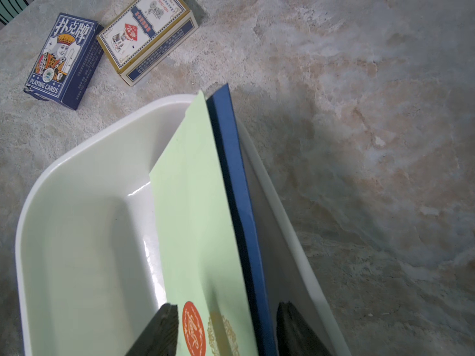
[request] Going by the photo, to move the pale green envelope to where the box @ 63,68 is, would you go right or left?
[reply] left
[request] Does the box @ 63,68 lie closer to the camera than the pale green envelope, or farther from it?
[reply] farther
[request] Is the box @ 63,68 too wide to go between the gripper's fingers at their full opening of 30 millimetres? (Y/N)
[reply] Y
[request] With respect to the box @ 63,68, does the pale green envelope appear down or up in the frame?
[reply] down
